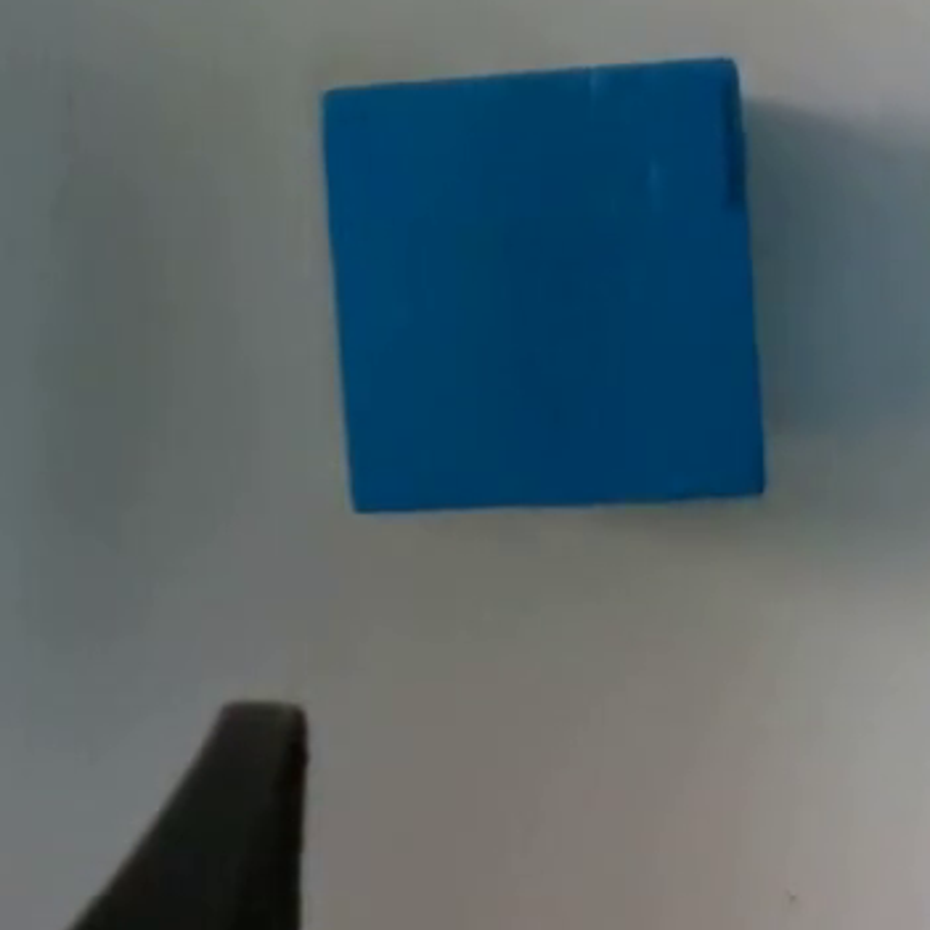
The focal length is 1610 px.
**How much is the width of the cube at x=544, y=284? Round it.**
2 inches

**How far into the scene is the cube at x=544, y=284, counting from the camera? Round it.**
8 inches

